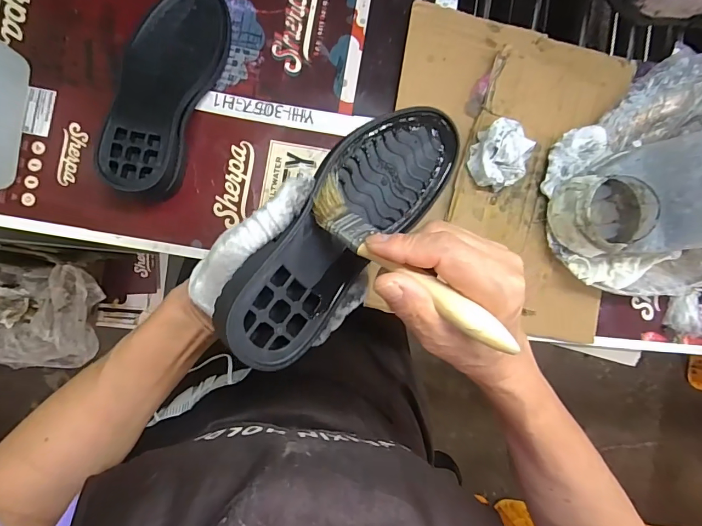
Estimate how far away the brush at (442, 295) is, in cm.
22.7
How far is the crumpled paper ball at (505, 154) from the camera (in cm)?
40.2
